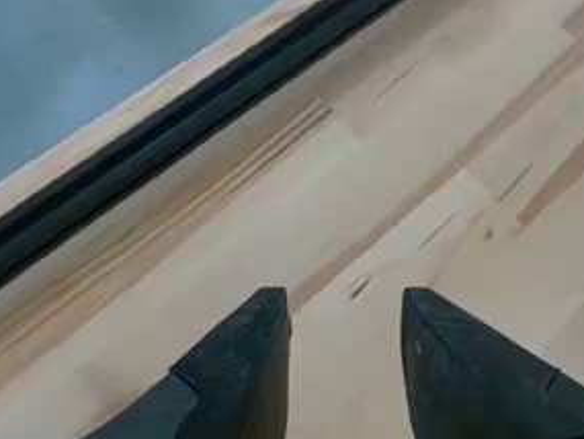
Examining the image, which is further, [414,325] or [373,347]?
[373,347]

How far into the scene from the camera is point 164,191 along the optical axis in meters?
0.33

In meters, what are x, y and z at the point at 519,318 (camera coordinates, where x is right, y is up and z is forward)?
(0.108, -0.047, 0.316)

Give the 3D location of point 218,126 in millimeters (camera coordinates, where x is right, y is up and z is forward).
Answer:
(-38, 48, 341)

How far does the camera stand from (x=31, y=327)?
29.5 centimetres

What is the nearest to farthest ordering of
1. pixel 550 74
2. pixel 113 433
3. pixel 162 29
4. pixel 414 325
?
pixel 113 433 → pixel 414 325 → pixel 550 74 → pixel 162 29

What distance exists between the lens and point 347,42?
1.211 ft

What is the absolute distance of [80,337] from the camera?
296mm

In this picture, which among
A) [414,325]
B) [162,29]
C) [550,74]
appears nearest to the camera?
[414,325]

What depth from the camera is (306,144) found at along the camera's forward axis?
343 millimetres

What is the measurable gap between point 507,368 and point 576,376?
0.26 metres

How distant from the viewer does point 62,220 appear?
1.006 feet

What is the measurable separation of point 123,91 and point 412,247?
1161 millimetres

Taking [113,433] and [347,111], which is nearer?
[113,433]

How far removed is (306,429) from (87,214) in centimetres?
14.1

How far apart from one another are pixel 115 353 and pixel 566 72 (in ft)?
0.94

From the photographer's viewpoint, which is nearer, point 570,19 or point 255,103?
point 255,103

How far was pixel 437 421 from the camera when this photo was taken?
0.287ft

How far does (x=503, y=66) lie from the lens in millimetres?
372

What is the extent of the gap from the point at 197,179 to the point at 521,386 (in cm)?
27.0

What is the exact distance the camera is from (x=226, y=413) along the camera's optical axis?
0.07 meters

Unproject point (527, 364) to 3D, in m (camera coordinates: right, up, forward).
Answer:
(0.027, -0.017, 0.078)

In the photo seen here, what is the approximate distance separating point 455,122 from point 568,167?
0.209 ft
